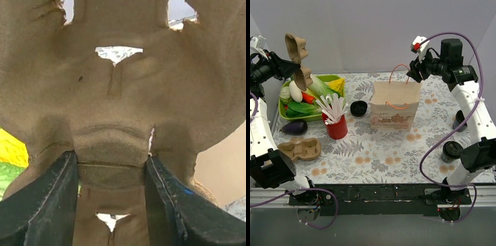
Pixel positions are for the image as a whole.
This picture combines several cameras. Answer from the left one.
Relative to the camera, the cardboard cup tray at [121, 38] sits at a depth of 6 inches.
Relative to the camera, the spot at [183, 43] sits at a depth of 6 inches.
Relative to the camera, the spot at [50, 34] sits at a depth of 6 inches.
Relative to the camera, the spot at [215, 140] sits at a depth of 5 inches.
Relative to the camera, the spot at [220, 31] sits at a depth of 5 inches.
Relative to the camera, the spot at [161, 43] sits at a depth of 6 inches.
